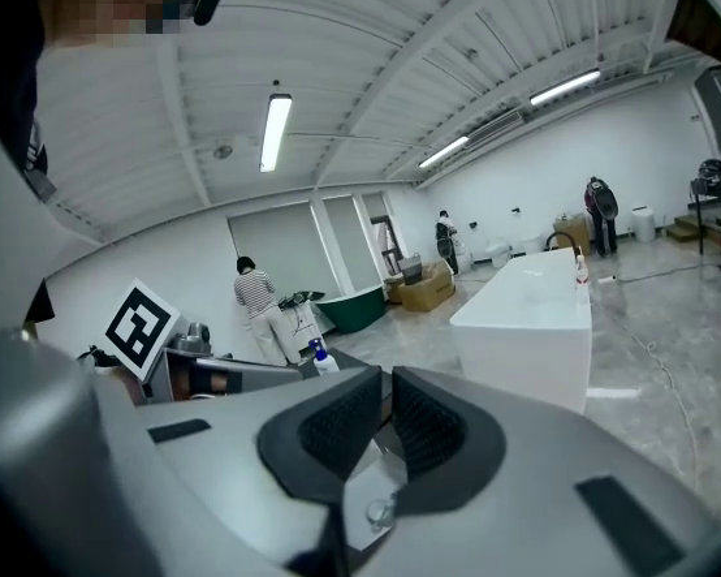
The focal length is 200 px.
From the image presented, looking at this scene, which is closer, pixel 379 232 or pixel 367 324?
pixel 367 324

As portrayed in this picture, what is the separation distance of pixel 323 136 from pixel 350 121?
39.7cm

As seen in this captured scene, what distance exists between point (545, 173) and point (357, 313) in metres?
4.466

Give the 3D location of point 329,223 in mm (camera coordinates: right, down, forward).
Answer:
(-621, -1275, 3764)

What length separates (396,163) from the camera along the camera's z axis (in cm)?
370.3

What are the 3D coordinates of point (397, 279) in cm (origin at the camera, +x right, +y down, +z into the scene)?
(67.8, -16.5, 355.2)

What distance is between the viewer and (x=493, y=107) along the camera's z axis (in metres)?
2.032

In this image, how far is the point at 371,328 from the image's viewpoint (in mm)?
3155

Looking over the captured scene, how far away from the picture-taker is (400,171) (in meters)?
4.020

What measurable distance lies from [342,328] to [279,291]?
1.260 metres

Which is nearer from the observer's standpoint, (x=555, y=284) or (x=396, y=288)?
(x=555, y=284)

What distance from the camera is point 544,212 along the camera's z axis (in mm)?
2734

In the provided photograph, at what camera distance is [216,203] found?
261.6 centimetres

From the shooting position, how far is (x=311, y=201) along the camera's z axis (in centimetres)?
362.5

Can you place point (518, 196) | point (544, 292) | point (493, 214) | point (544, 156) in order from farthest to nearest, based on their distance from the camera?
point (493, 214), point (518, 196), point (544, 156), point (544, 292)

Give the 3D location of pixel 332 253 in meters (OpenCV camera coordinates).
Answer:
(-0.545, -0.672, 3.755)

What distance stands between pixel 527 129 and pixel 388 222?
3.614 m

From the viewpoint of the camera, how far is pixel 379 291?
348.1cm

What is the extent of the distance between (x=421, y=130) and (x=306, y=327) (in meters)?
3.771

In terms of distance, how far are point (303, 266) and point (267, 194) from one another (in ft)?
4.590

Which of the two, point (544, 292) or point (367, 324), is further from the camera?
point (367, 324)

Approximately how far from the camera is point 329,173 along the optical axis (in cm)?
351.2

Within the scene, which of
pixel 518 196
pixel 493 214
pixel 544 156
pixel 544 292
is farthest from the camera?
pixel 493 214
